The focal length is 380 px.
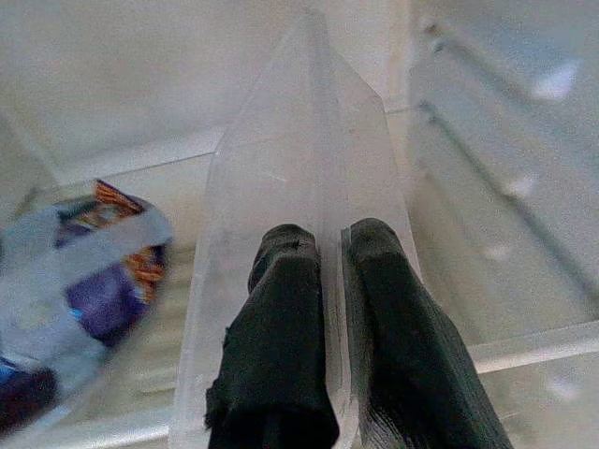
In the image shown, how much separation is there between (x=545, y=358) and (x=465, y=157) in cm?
13.8

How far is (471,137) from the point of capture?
236 millimetres

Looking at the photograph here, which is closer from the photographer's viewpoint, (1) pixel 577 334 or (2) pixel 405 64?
(1) pixel 577 334

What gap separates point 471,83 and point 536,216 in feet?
0.294

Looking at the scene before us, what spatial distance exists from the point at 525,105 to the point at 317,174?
0.135 m

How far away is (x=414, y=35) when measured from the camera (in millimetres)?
290

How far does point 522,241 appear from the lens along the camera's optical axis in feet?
0.673

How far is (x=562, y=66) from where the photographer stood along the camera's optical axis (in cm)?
15.3

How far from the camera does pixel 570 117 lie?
15.6cm

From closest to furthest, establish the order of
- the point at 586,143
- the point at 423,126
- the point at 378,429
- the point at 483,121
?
the point at 378,429 → the point at 586,143 → the point at 483,121 → the point at 423,126

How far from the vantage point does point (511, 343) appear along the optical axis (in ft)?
0.502

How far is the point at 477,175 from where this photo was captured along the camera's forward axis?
0.237 metres

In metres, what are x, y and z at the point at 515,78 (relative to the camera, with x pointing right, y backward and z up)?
(0.106, -0.182, 0.070)

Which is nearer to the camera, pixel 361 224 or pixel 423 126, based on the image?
pixel 361 224

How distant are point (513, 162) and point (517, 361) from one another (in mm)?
102

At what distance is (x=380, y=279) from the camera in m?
0.069

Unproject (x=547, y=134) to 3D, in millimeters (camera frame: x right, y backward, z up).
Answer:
(113, -169, 39)

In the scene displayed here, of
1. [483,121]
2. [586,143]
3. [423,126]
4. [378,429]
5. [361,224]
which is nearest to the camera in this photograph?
[378,429]

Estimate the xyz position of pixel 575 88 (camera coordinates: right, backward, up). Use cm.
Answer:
(11.1, -15.0, 5.3)

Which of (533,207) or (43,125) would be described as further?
(43,125)

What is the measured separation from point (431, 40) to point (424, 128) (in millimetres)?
65

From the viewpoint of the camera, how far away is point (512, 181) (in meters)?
0.201

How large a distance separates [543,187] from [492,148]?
0.144ft
